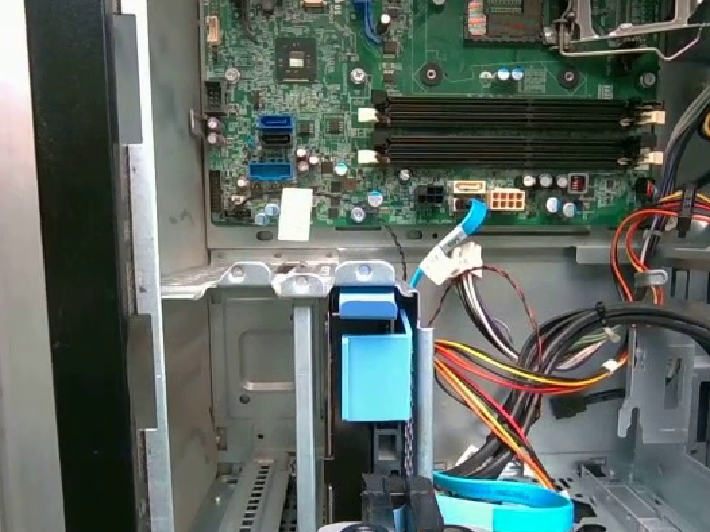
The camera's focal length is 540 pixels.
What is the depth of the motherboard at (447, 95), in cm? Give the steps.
Actual size ~ 24.1 cm
Edge pixels: (204, 95), (655, 95)
Size in pixels = 655 - 204 = 451 px
Depth = focal length * actual size / size in pixels = 540 * 24.1 / 451 = 28.9 cm
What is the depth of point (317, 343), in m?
0.160
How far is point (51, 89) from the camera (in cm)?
12.8
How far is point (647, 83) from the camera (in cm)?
28.5
